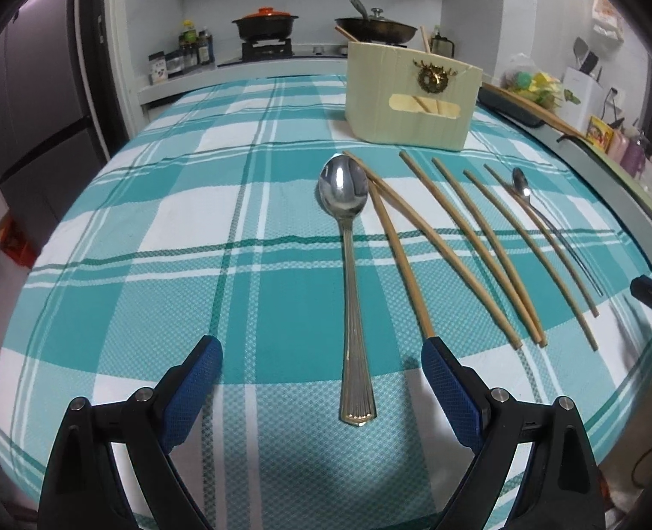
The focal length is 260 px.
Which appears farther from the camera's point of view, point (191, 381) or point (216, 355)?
point (216, 355)

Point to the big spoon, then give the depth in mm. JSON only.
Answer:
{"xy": [349, 257], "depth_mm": 168}

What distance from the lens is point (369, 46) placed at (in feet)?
0.681

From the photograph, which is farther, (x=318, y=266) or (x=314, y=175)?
(x=314, y=175)

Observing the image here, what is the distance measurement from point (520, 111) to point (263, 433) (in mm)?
752

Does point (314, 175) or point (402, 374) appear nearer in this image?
point (402, 374)

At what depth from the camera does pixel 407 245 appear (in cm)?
17.8

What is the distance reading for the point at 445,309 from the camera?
0.143 meters

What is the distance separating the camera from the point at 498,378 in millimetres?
112

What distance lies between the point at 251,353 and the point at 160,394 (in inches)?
2.37

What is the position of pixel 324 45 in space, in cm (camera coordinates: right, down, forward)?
(0.2, -104.4, 94.1)

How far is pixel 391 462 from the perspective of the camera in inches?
3.48

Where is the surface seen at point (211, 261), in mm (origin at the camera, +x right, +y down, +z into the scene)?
(-75, -2, 163)

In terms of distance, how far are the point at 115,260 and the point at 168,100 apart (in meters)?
0.719

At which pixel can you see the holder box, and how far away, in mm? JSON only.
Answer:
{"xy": [411, 97], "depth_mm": 250}

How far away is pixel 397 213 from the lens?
201 mm

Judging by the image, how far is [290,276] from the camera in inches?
6.19

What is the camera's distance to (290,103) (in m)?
0.413

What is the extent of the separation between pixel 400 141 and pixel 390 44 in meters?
0.825
